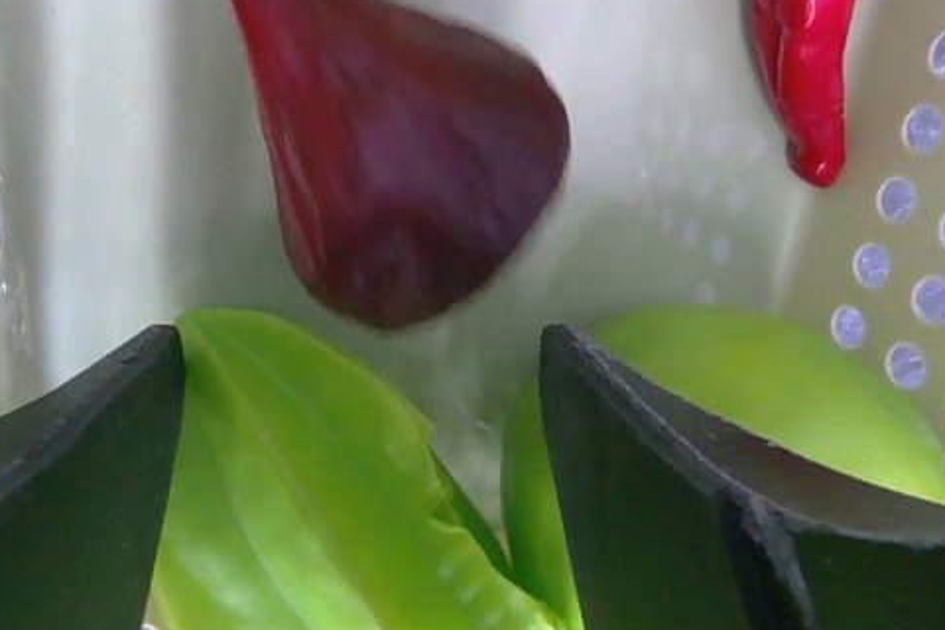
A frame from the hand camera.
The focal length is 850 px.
fingertip-to-green vegetable at x=341, y=605 distance: 4.5 cm
